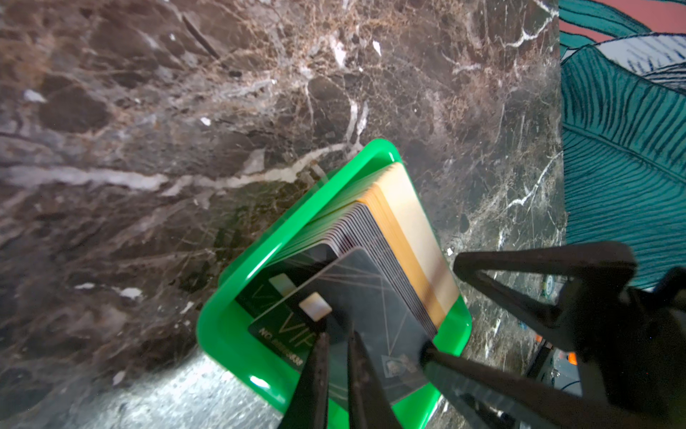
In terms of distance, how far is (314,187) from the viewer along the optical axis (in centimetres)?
12.7

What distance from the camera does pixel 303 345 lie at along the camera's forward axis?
97 millimetres

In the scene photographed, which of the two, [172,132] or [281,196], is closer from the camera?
[172,132]

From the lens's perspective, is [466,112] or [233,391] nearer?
[233,391]

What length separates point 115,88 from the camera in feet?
0.274

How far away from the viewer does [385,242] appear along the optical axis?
0.101 metres

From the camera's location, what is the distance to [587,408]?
0.075 meters

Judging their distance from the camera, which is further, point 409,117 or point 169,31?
point 409,117

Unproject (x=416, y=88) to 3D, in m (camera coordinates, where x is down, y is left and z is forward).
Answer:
(-0.079, -0.058, 0.171)

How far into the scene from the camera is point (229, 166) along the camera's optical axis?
0.345ft

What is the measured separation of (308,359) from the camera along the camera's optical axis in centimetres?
7.8

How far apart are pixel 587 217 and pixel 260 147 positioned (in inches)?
23.21

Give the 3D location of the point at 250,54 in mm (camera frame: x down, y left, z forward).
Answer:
(-64, 38, 107)

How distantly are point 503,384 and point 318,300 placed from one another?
7.3 centimetres

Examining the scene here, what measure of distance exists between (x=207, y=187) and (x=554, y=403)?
0.144 meters

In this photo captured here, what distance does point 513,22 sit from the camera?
0.251 meters

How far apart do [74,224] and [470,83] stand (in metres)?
0.266

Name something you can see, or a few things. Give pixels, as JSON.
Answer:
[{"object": "tray", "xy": [218, 326]}]
